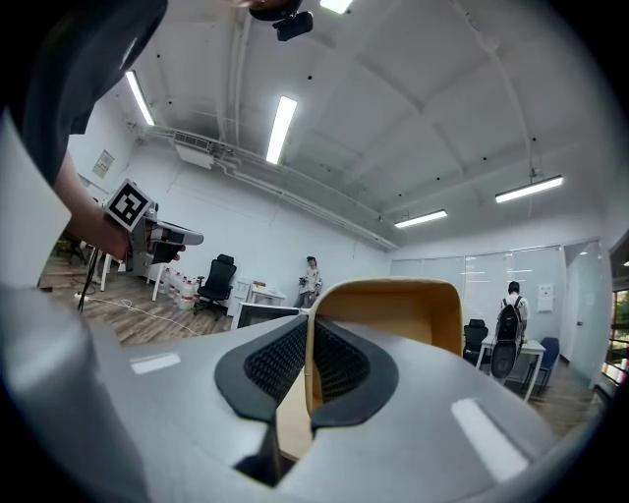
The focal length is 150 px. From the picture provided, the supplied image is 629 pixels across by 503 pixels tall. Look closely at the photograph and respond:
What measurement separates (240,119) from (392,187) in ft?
12.791

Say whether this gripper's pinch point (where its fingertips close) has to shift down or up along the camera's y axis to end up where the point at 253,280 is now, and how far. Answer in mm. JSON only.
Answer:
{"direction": "down", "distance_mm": 719}

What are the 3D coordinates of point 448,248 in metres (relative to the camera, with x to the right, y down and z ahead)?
(3.539, 0.051, 3.117)

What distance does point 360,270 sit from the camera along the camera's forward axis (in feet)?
14.382

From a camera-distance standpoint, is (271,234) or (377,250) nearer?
(271,234)

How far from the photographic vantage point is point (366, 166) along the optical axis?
3084 mm

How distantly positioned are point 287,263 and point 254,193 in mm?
1952

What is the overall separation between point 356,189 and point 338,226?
1208 millimetres

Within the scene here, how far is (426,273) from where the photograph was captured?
11.449 ft

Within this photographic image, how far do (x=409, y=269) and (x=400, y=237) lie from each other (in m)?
1.225

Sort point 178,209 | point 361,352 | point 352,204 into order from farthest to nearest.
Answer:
point 352,204 → point 178,209 → point 361,352

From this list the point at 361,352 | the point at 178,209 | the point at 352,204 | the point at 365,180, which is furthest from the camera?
the point at 352,204

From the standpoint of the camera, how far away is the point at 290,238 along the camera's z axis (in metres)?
3.665

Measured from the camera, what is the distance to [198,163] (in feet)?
8.964

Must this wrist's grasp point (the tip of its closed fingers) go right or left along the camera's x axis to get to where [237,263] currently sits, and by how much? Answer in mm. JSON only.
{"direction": "left", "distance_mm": 1698}

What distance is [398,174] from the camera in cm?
304.1

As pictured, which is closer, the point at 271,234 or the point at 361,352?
the point at 361,352

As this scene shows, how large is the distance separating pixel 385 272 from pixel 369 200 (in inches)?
96.99

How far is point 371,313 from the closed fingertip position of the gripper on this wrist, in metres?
0.067

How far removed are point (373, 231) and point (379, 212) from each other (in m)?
0.621

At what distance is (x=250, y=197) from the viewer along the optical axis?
340.4cm

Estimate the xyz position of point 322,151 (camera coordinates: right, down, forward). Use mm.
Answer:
(210, -2153, 3061)

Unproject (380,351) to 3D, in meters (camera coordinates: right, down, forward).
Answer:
(0.034, 0.053, 0.062)

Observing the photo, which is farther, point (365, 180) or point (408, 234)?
point (408, 234)

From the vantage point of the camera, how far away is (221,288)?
268.0 centimetres

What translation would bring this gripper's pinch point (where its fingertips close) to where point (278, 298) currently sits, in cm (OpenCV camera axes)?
(-62.8, 89.2, 247.2)

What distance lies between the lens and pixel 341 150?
2.926 metres
